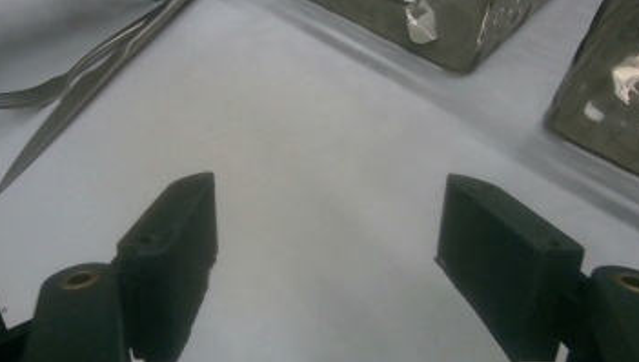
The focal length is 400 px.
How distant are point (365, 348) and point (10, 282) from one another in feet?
0.568

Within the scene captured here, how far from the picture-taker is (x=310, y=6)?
27.6cm

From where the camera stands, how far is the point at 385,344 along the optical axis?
0.512 feet

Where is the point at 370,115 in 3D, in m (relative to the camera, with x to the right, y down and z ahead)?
(0.027, -0.036, 0.218)

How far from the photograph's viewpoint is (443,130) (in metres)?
0.208

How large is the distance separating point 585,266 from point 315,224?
110 mm

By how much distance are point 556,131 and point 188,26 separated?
9.56 inches

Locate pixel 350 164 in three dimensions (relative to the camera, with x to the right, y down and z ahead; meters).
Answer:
(0.015, -0.008, 0.202)

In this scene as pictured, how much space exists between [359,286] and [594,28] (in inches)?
5.29

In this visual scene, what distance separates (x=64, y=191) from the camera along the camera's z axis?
0.212 m

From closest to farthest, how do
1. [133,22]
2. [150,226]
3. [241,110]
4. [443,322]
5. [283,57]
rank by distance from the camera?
[150,226]
[443,322]
[241,110]
[283,57]
[133,22]

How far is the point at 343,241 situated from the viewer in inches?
7.10

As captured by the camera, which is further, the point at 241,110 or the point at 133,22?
the point at 133,22

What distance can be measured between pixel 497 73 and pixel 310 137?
4.32 inches

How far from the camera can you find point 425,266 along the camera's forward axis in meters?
0.171

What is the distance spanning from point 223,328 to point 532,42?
22.6 cm

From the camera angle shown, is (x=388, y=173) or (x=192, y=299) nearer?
(x=192, y=299)

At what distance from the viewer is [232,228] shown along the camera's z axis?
190 millimetres

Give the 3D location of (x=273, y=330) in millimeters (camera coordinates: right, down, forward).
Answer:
(-19, 61, 163)

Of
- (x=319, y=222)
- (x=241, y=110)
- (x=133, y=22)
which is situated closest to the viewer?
(x=319, y=222)

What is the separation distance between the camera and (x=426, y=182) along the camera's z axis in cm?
19.2

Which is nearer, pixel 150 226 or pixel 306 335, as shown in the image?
pixel 150 226

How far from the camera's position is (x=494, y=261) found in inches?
3.24
